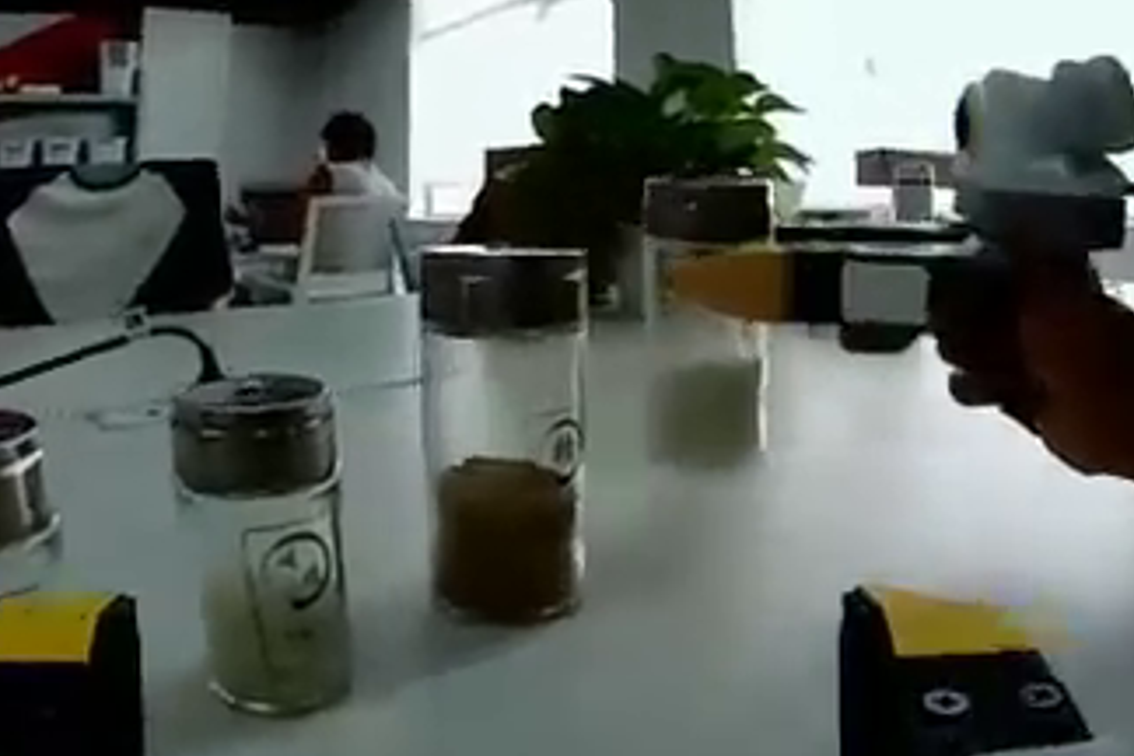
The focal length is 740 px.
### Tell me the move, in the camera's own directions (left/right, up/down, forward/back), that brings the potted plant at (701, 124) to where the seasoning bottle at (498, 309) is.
26.3 centimeters left, 20.8 centimeters down, 68.7 centimeters back.

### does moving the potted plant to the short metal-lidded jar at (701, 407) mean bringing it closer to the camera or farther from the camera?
Closer.

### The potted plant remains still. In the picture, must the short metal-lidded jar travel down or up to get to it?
Up.

